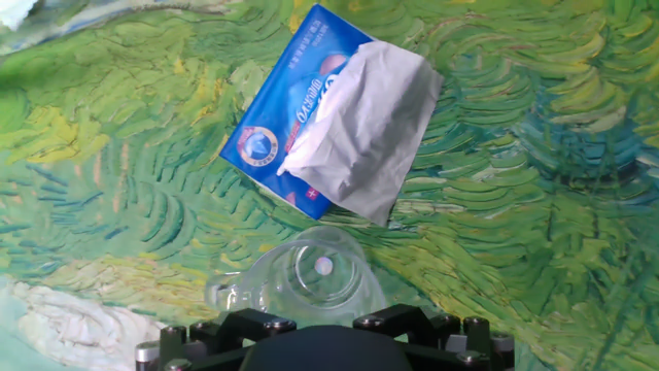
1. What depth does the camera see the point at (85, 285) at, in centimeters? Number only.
41.3
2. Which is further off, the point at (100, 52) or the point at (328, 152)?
point at (100, 52)
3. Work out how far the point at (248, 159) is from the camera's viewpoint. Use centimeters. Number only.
36.1
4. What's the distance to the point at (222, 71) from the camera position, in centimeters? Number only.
40.2
